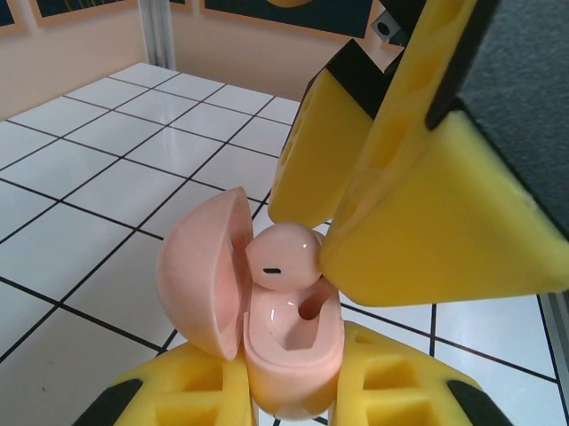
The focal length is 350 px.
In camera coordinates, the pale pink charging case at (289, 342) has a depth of 74 mm.
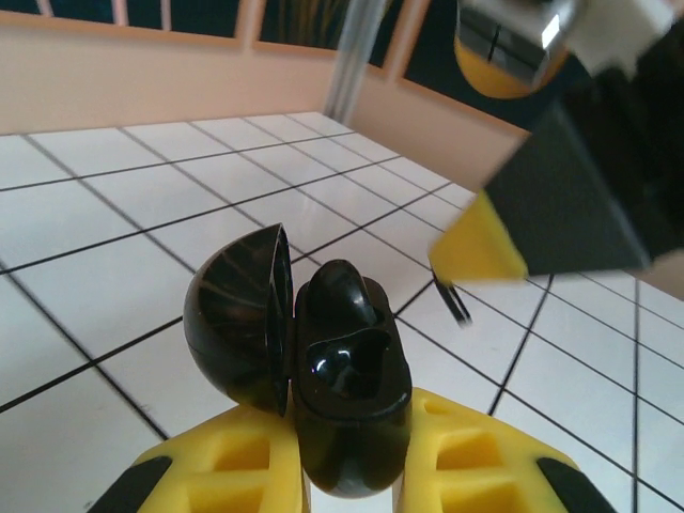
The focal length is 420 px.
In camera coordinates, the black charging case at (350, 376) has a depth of 75 mm.
